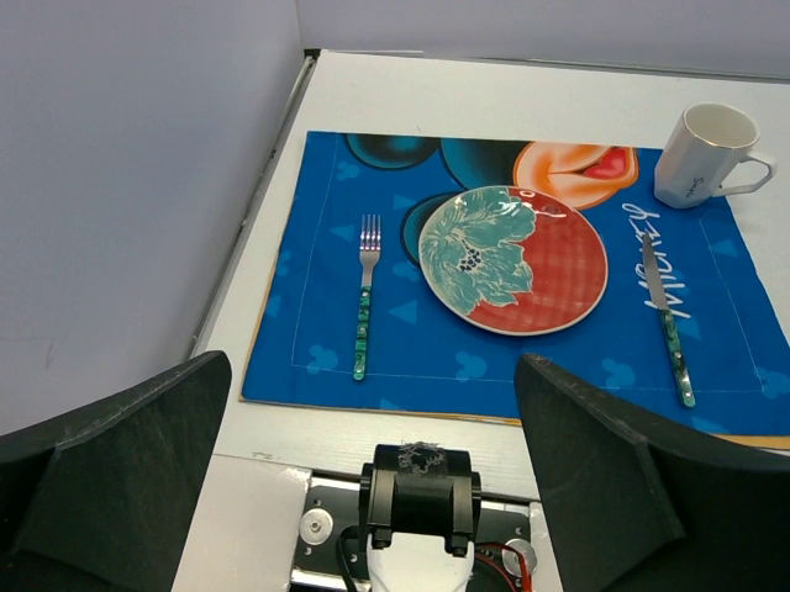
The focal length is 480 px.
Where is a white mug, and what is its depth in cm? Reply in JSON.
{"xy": [714, 136], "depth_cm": 58.0}
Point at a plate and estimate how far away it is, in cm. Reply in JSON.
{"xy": [511, 258], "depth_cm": 57.5}
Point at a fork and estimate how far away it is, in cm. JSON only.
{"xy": [372, 222], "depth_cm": 61.8}
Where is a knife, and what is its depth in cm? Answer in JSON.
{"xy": [648, 255], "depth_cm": 58.1}
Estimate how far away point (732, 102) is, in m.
0.743
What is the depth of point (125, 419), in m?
0.091
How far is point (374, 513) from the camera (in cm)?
30.0
